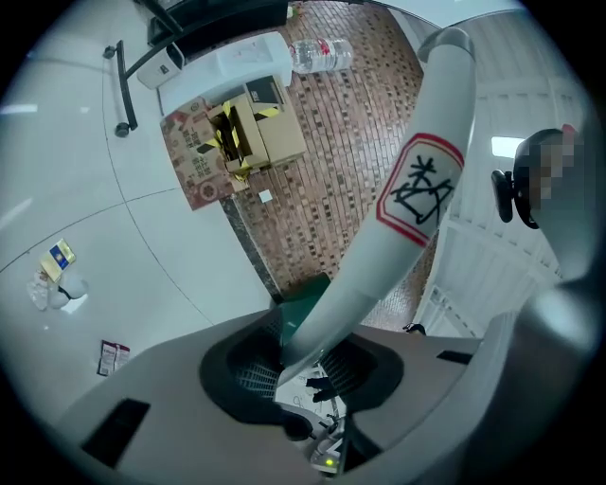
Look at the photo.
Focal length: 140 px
Q: what is distance of the spot at (220, 197) to the camera
I need it in inches. Tell me briefly.
A: Depth: 28.3 in.
Q: What's the camera depth reading for the spot at (302, 286)? I need it in inches. Tell me briefly.
A: Depth: 53.9 in.
Q: Determine whether the spot at (331, 321) or the spot at (225, 242) is closer to the camera. Tell me briefly.
A: The spot at (331, 321) is the nearer one.
Q: What's the straight distance from the spot at (331, 321) over to the green pan at (306, 290)? I need it in inches. Tell me briefly.
A: Estimated: 51.4 in.
Q: Tell me the distance from the viewpoint to the green pan at (306, 290). I need it in inches. Tell me briefly.
A: It's about 50.5 in away.
Q: What is the distance between the camera and the spot at (358, 226)? I need it in inches. Tell me briefly.
A: 53.0 in from the camera.
